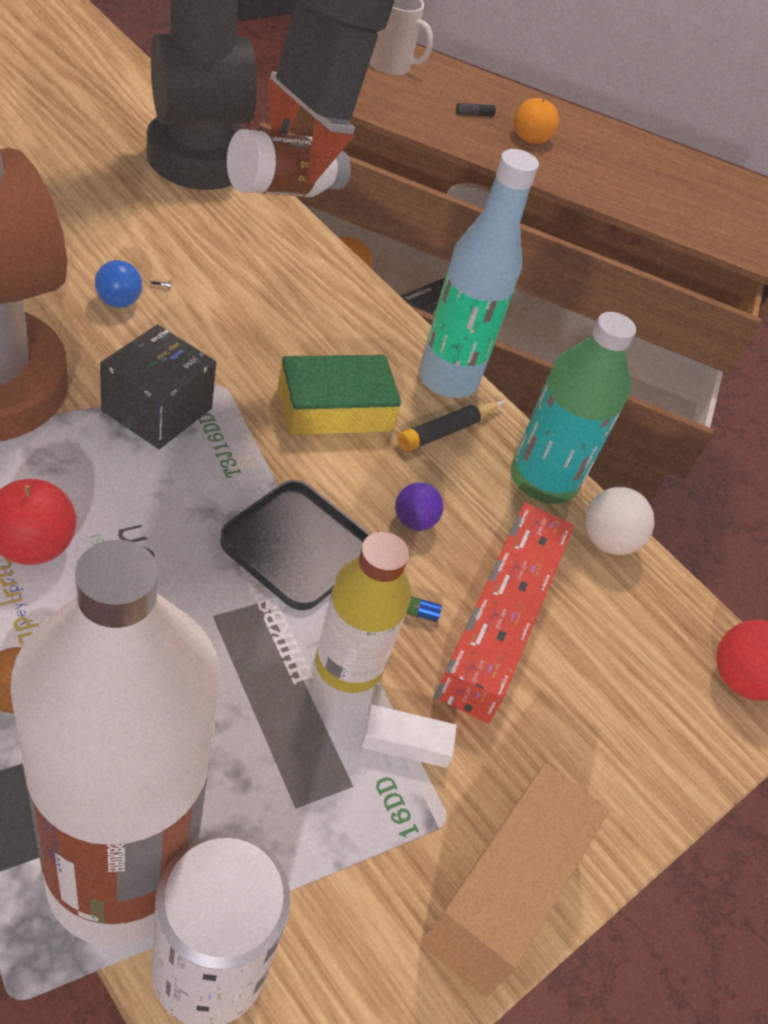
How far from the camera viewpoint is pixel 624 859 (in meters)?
0.681

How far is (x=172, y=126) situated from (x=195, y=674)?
2.632ft

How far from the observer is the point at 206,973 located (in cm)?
48.4

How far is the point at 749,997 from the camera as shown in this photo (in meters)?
1.438

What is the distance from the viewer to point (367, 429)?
34.92 inches

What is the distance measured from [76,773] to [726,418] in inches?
81.78

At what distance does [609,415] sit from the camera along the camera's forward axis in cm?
80.2

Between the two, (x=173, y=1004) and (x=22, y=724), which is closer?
(x=22, y=724)

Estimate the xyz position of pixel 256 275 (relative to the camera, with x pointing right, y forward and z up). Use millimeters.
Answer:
(-127, 1002, 236)

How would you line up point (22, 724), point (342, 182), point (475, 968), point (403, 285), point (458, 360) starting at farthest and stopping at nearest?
point (403, 285) → point (458, 360) → point (342, 182) → point (475, 968) → point (22, 724)

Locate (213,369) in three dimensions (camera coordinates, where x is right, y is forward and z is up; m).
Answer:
(-0.141, 0.834, 0.118)

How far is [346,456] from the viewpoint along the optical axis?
869 mm

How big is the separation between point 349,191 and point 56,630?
129.6 cm

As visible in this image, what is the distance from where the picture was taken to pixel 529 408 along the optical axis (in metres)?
1.569

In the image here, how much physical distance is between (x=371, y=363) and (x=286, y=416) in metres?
0.091

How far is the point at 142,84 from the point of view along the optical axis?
118.7 centimetres

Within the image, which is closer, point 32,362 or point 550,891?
point 550,891
